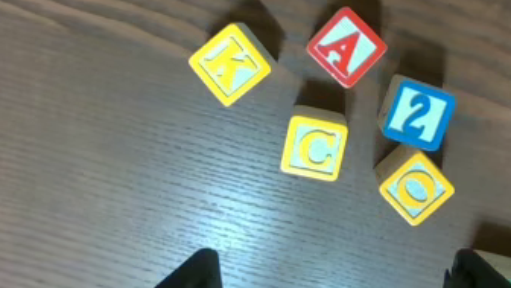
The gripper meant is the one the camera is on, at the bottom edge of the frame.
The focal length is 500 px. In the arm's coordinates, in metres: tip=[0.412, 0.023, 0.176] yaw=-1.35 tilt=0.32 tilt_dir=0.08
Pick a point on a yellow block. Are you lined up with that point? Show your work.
Yellow block: at (315, 145)
Spot straight below the gripper: (314, 128)
Error right in the picture ~ 0.000 m
Error up in the picture ~ -0.009 m
Picture right, in the arm's axes = (cos(yaw), sin(yaw)) = (cos(-1.35), sin(-1.35)) = (0.219, -0.976)
Picture up, in the arm's axes = (-sin(yaw), cos(yaw)) = (0.976, 0.219)
Move = error right * picture right + error up * picture up = 0.000 * (0.219, -0.976) + (-0.009) * (0.976, 0.219) = (-0.009, -0.002) m
New position = tip + move = (0.412, 0.023) + (-0.009, -0.002) = (0.403, 0.021) m
Distance to move = sqrt((-0.009)**2 + (-0.002)**2) = 0.009 m
Lined up (within 0.02 m)? 0.009 < 0.02, so yes
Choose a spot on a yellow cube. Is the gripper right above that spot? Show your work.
Yellow cube: at (230, 61)
Spot straight below the gripper: (314, 128)
Error right in the picture ~ -0.042 m
Error up in the picture ~ 0.033 m
Picture right, in the arm's axes = (cos(yaw), sin(yaw)) = (cos(-1.35), sin(-1.35)) = (0.219, -0.976)
Picture up, in the arm's axes = (-sin(yaw), cos(yaw)) = (0.976, 0.219)
Move = error right * picture right + error up * picture up = -0.042 * (0.219, -0.976) + 0.033 * (0.976, 0.219) = (0.023, 0.048) m
New position = tip + move = (0.412, 0.023) + (0.023, 0.048) = (0.435, 0.071) m
Distance to move = sqrt(0.023**2 + 0.048**2) = 0.053 m
Lined up (within 0.02 m)? 0.053 >= 0.02, so no
